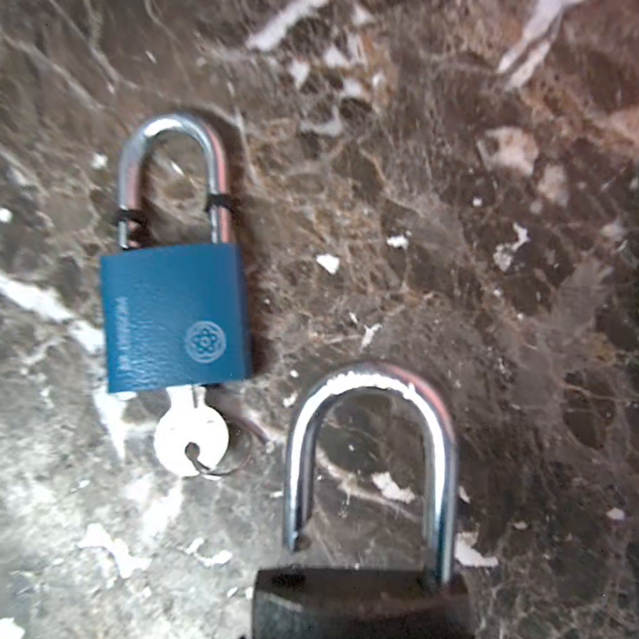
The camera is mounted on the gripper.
Working left-to-right across the frame, which of the dark padlock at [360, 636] and the small key at [189, 423] gets handled last, the small key at [189, 423] or the dark padlock? -> the dark padlock
If a vertical crop line were drawn between the small key at [189, 423] and the dark padlock, which side, left or right, should you keep to retain the dark padlock? -> right
Moving at the same steady speed straight from the camera, which could the gripper reach last, the dark padlock or the small key at [189, 423]? -> the small key
